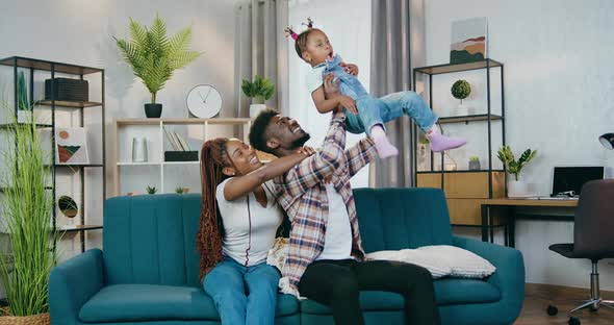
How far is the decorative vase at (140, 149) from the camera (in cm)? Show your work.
Edge pixels: (139, 137), (139, 162)
True size ≈ 20.4 cm
Size in pixels = 162 - 137 = 25 px
Focal length ≈ 620 px
Distance = focal length · true size / size in pixels = 620 · 20.4 / 25 = 505.9 cm
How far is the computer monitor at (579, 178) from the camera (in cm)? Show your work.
Edge pixels: (552, 177), (604, 177)
True size ≈ 35.4 cm
Size in pixels = 604 - 552 = 52 px
Distance = focal length · true size / size in pixels = 620 · 35.4 / 52 = 422.1 cm
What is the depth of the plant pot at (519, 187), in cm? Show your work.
Edge pixels: (512, 175), (512, 197)
True size ≈ 15.8 cm
Size in pixels = 197 - 175 = 22 px
Distance = focal length · true size / size in pixels = 620 · 15.8 / 22 = 445.3 cm
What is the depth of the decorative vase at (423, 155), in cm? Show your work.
Edge pixels: (424, 143), (423, 170)
True size ≈ 21.2 cm
Size in pixels = √((424 - 423)² + (170 - 143)²) = 27 px
Distance = focal length · true size / size in pixels = 620 · 21.2 / 27 = 486.8 cm
